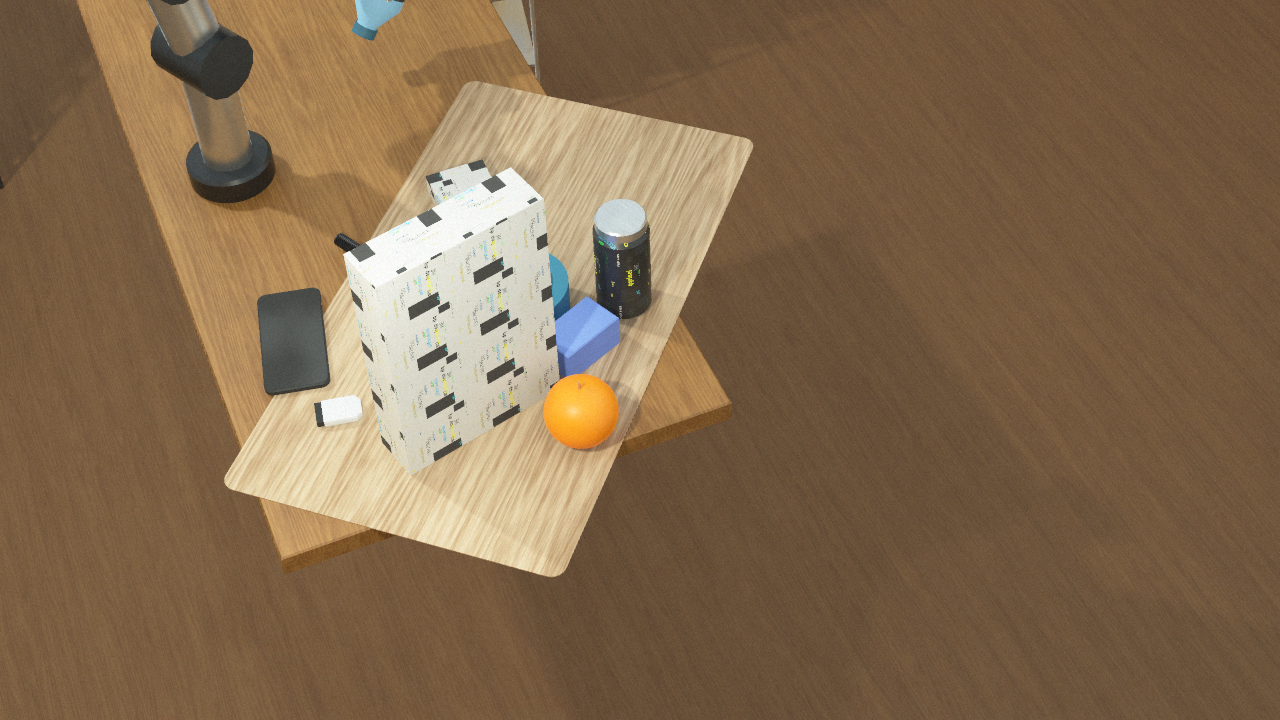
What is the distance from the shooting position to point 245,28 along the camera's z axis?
2.452 meters

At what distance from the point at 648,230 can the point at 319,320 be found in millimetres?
388

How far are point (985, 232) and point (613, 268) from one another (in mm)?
1522

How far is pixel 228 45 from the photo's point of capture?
2.089 m

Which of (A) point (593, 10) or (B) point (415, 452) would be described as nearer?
(B) point (415, 452)

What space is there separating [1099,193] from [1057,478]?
682 millimetres

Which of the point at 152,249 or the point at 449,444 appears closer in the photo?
the point at 449,444

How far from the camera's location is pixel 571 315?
204.4 cm

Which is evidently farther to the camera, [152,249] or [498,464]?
[152,249]

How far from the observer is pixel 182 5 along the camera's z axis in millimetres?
2023

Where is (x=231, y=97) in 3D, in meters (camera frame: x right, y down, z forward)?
(-0.471, -0.303, 2.153)

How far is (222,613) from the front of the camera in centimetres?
289.1

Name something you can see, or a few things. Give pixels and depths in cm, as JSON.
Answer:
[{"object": "jar", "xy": [622, 258], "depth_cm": 201.4}, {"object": "plug", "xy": [338, 411], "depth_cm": 200.2}]

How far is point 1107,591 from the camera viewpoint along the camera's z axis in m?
2.878

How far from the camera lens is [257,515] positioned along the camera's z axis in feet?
9.885

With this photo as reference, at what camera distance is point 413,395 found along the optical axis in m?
1.875

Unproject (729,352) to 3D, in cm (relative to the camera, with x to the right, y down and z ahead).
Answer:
(15.4, -1.3, 321.8)

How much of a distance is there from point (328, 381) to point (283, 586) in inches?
38.11
